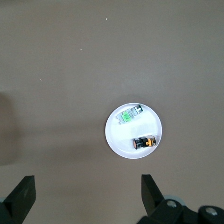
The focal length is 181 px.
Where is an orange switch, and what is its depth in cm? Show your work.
Pixel: (144, 142)
Edges: (133, 144), (155, 140)
Size in the image = √((155 - 133)² + (144 - 140)²) = 22 px
Real size ≈ 7.1 cm
Distance = focal length · real size / size in the image = 181 · 7.1 / 22 = 58.4 cm
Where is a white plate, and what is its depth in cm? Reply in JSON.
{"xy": [117, 140], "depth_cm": 61.1}
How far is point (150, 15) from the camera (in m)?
0.581
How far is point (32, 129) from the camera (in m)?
0.622
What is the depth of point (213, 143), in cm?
60.2
